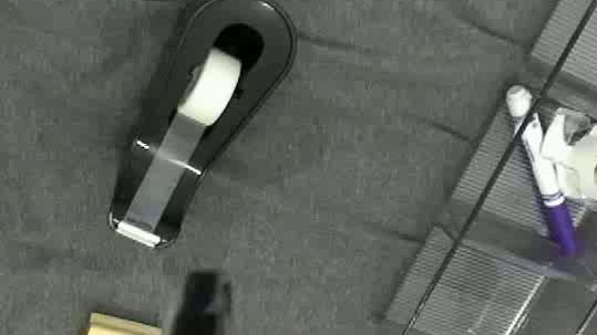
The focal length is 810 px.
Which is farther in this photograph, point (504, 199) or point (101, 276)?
point (504, 199)

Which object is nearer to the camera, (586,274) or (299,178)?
(299,178)

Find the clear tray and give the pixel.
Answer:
(579, 16)

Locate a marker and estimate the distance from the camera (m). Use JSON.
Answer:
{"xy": [544, 168], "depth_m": 0.591}

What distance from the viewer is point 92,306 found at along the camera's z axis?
1.886ft

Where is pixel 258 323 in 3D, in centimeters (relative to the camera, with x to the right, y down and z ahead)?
(-3.0, 11.8, 60.5)

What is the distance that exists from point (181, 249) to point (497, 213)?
0.776ft

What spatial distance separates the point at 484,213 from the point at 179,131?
249 mm

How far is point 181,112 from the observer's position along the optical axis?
1.554ft

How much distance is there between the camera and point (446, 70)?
0.558 m

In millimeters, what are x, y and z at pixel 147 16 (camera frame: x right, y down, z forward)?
(-92, -93, 506)

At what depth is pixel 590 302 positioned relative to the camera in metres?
0.638

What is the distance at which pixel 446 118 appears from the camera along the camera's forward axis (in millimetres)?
572

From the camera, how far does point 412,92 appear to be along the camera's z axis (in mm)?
560

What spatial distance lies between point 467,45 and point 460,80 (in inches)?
0.94

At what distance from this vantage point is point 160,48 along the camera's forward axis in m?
0.514

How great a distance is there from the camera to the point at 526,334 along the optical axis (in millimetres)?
657

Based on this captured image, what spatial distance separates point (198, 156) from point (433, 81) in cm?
17.4

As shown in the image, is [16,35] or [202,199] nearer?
[16,35]
